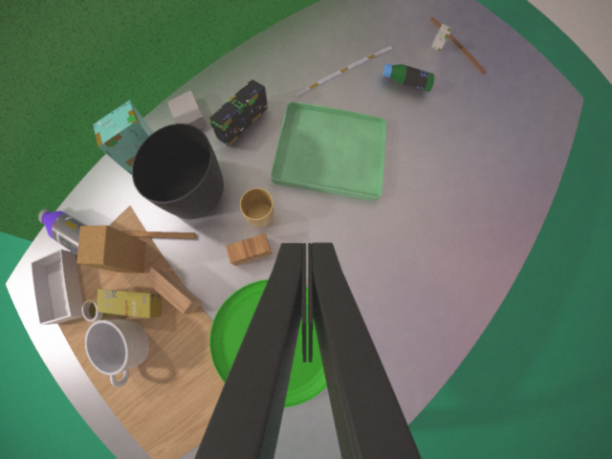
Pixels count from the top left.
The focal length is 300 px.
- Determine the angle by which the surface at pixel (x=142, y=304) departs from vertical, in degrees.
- about 90 deg
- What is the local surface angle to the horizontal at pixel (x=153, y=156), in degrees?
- about 87 deg
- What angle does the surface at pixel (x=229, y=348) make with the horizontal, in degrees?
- about 1 deg
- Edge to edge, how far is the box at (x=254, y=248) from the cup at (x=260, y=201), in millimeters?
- about 17 mm
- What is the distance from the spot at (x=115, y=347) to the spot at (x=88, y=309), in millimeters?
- about 85 mm
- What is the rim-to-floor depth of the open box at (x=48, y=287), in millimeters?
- about 42 mm
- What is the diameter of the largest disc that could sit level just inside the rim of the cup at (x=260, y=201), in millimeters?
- about 47 mm
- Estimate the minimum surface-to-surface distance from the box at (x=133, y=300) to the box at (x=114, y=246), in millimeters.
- about 33 mm
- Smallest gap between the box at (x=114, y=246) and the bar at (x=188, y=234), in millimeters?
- about 9 mm
